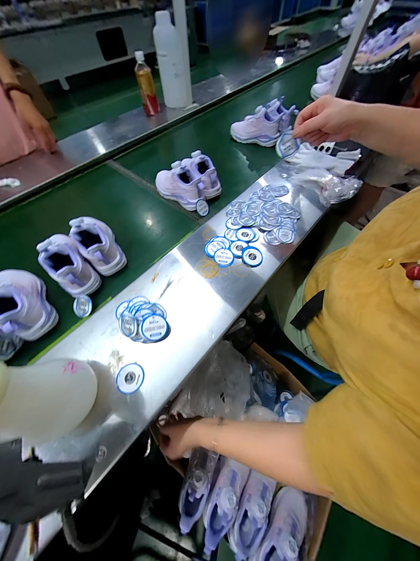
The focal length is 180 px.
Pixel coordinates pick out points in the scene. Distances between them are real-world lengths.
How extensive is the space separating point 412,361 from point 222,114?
1359 mm

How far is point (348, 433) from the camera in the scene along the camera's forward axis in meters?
0.194

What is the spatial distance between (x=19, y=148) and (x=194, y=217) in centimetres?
71.3

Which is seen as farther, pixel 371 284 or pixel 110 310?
pixel 110 310

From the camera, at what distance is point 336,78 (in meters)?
0.486

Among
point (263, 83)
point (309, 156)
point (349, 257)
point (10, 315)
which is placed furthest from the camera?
point (263, 83)

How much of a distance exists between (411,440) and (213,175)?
60.4 centimetres

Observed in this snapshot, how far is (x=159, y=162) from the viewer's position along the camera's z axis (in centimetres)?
94.3

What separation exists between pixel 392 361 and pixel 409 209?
200mm

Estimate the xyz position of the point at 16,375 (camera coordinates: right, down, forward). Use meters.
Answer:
(-0.244, 0.119, 0.225)

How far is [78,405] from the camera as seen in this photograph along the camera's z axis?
0.276 meters

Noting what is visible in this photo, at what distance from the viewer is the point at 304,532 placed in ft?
1.537

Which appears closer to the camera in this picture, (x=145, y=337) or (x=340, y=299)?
(x=340, y=299)

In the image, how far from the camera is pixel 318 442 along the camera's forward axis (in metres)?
0.232

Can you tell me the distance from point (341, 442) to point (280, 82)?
6.148ft

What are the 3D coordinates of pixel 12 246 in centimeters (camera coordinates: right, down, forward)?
(-65.1, -11.1, 58.9)

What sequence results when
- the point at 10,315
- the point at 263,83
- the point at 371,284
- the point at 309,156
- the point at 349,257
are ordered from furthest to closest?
the point at 263,83
the point at 309,156
the point at 10,315
the point at 349,257
the point at 371,284

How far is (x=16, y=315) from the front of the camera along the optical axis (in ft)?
1.107

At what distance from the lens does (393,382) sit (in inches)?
6.84

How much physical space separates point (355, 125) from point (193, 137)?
0.903 metres

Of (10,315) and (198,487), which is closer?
(10,315)

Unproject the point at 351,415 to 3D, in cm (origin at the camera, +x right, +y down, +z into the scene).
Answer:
(16.1, 15.3, 20.4)

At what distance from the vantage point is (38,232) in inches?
25.27
